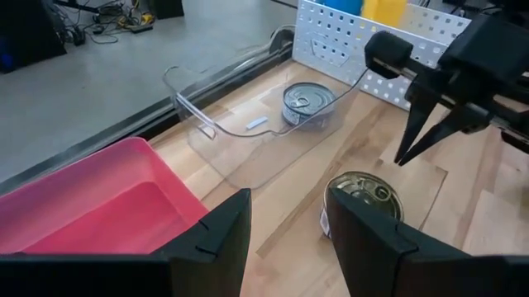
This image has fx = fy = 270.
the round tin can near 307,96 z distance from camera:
43.3 cm
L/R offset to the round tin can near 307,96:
Right 5.5 cm
